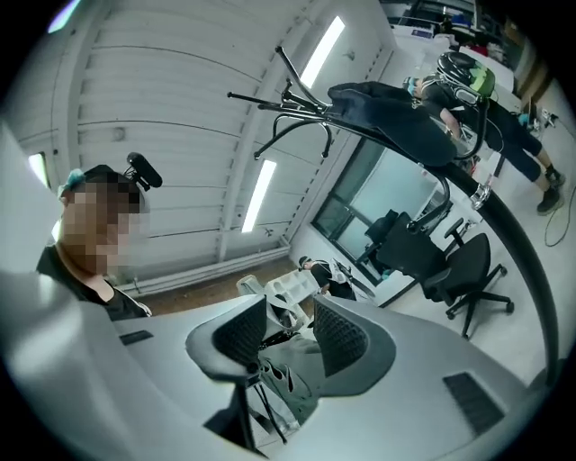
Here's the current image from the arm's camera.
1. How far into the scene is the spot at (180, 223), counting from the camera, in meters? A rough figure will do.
1.70 m
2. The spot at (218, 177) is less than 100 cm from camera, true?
no
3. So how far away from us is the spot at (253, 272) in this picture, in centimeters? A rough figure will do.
302 cm
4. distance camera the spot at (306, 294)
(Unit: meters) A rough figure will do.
2.80 m
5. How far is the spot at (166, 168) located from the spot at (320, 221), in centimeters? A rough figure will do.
326 cm
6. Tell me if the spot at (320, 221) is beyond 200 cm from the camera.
yes
